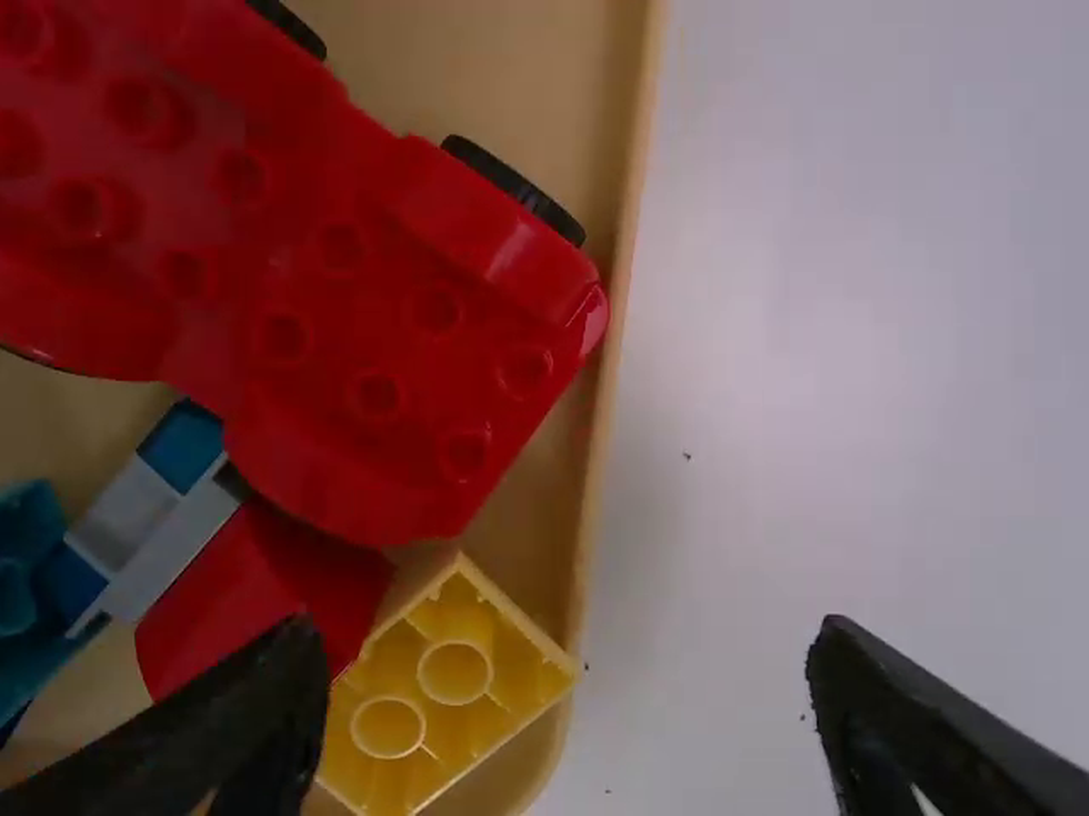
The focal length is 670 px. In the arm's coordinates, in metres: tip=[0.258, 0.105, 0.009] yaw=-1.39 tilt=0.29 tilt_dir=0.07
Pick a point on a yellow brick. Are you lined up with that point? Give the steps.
Yellow brick: at (446, 682)
Spot straight below the gripper: (555, 555)
Offset right in the picture ≈ -0.020 m
Offset up in the picture ≈ -0.016 m
Picture right, in the arm's axes = (cos(yaw), sin(yaw)) = (cos(-1.39), sin(-1.39)) = (0.180, -0.984)
Picture up, in the arm's axes = (-sin(yaw), cos(yaw)) = (0.984, 0.180)
Move = offset right × picture right + offset up × picture up = -0.020 × (0.180, -0.984) + (-0.016) × (0.984, 0.180) = (-0.019, 0.017) m
Target = tip + move = (0.258, 0.105) + (-0.019, 0.017) = (0.239, 0.122) m
Distance to move = √((-0.019)² + 0.017²) = 0.025 m
Lined up (within 0.02 m)? 0.025 ≥ 0.02, so no
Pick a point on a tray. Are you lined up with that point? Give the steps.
Tray: at (616, 313)
Spot straight below the gripper: (555, 555)
Offset right in the picture ≈ 0.010 m
Offset up in the picture ≈ 0.047 m
Picture right, in the arm's axes = (cos(yaw), sin(yaw)) = (cos(-1.39), sin(-1.39)) = (0.180, -0.984)
Picture up, in the arm's axes = (-sin(yaw), cos(yaw)) = (0.984, 0.180)
Move = offset right × picture right + offset up × picture up = 0.010 × (0.180, -0.984) + 0.047 × (0.984, 0.180) = (0.048, -0.001) m
Target = tip + move = (0.258, 0.105) + (0.048, -0.001) = (0.306, 0.104) m
Distance to move = √(0.048² + (-0.001)²) = 0.048 m
Lined up (within 0.02 m)? 0.048 ≥ 0.02, so no
